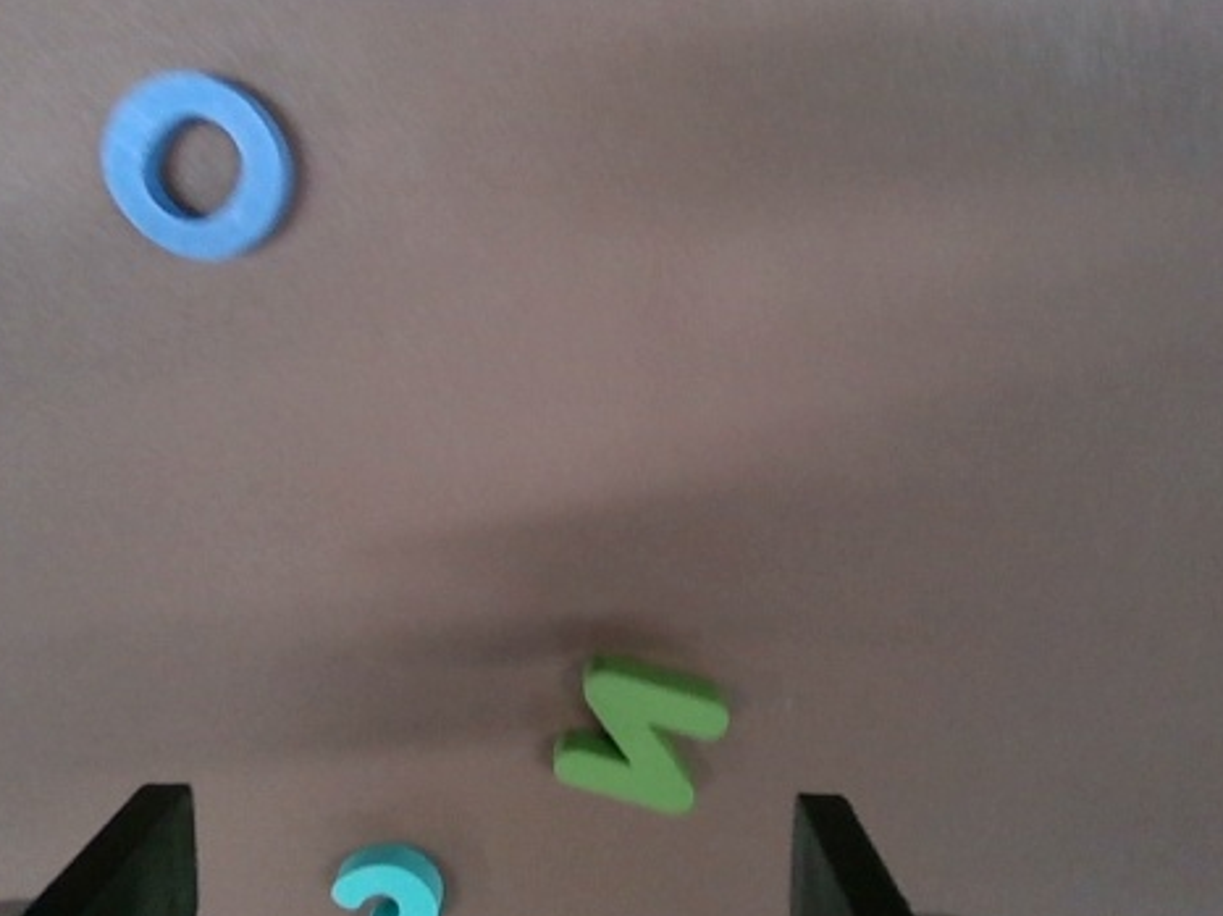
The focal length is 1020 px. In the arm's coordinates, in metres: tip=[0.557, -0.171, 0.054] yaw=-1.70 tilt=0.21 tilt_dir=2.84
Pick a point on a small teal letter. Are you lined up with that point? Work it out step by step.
Small teal letter: at (389, 896)
Where the gripper would land: (520, 667)
Error right in the picture ≈ -0.031 m
Error up in the picture ≈ -0.055 m
Picture right, in the arm's axes = (cos(yaw), sin(yaw)) = (cos(-1.70), sin(-1.70)) = (-0.129, -0.992)
Picture up, in the arm's axes = (-sin(yaw), cos(yaw)) = (0.992, -0.129)
Move = error right · picture right + error up · picture up = -0.031 · (-0.129, -0.992) + (-0.055) · (0.992, -0.129) = (-0.051, 0.038) m
New position = tip + move = (0.557, -0.171) + (-0.051, 0.038) = (0.506, -0.133) m
Distance to move = √((-0.051)² + 0.038²) = 0.064 m
Lined up (within 0.02 m)? 0.064 ≥ 0.02, so no
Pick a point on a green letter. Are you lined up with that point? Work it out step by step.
Green letter: at (639, 733)
Where the gripper would land: (520, 667)
Error right in the picture ≈ 0.026 m
Error up in the picture ≈ -0.012 m
Picture right, in the arm's axes = (cos(yaw), sin(yaw)) = (cos(-1.70), sin(-1.70)) = (-0.129, -0.992)
Picture up, in the arm's axes = (-sin(yaw), cos(yaw)) = (0.992, -0.129)
Move = error right · picture right + error up · picture up = 0.026 · (-0.129, -0.992) + (-0.012) · (0.992, -0.129) = (-0.015, -0.024) m
New position = tip + move = (0.557, -0.171) + (-0.015, -0.024) = (0.542, -0.195) m
Distance to move = √((-0.015)² + (-0.024)²) = 0.028 m
Lined up (within 0.02 m)? 0.028 ≥ 0.02, so no
